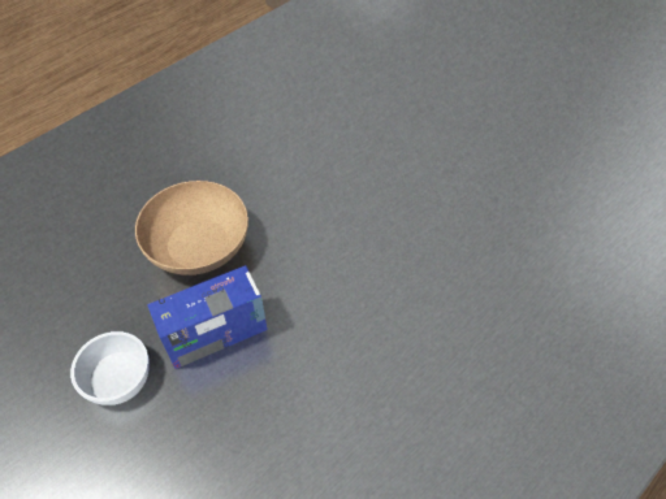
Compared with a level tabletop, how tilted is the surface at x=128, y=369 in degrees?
0
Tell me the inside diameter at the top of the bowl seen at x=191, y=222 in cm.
9.4
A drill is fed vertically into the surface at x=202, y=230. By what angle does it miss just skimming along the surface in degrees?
90
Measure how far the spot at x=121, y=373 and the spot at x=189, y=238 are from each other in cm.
13.6
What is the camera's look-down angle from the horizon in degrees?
55
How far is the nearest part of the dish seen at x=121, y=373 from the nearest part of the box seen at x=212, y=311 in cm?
1.4
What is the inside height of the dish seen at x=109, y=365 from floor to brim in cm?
2.1
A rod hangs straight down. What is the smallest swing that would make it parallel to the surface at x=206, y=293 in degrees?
90
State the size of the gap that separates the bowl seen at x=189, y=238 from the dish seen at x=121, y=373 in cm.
6.1
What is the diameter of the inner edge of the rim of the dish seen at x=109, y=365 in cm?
5.3
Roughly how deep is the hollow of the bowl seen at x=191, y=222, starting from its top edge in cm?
3.0
